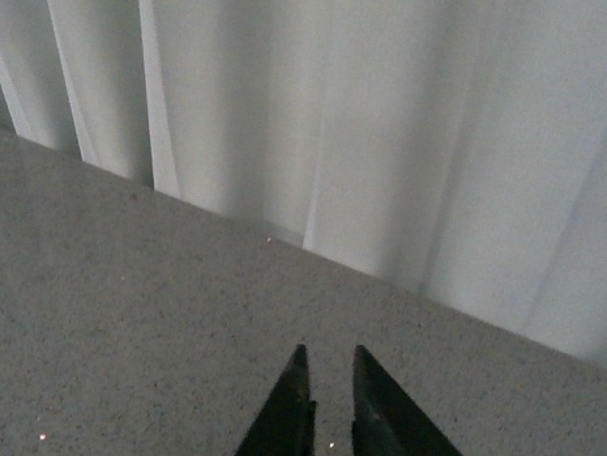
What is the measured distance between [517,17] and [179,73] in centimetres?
30.3

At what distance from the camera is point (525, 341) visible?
0.459 metres

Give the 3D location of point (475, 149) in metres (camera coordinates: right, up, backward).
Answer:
(0.140, 0.064, -0.435)

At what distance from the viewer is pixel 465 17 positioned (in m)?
0.394

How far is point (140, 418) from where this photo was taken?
1.233ft

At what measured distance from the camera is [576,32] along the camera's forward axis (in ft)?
1.092

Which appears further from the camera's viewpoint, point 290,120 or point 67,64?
point 67,64

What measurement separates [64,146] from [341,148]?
0.430 m

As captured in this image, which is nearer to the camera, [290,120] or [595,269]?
[595,269]

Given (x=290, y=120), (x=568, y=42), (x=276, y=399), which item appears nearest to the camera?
(x=276, y=399)

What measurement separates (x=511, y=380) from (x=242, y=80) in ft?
1.190

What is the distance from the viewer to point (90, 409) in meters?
0.379

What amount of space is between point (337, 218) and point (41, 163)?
16.77 inches

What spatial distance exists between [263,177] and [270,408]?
0.518 meters

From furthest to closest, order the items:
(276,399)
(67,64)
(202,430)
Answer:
(67,64) > (202,430) > (276,399)

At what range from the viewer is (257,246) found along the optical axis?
55.5 centimetres

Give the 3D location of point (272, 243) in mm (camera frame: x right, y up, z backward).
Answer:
(-34, -17, -561)

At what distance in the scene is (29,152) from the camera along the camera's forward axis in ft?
2.302

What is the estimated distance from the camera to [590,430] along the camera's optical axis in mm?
390

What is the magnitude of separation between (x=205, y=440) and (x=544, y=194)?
0.307 m

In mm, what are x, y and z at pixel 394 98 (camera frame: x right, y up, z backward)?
(73, 103, -423)

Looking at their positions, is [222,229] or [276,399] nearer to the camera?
[276,399]

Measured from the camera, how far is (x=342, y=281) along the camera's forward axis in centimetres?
51.4
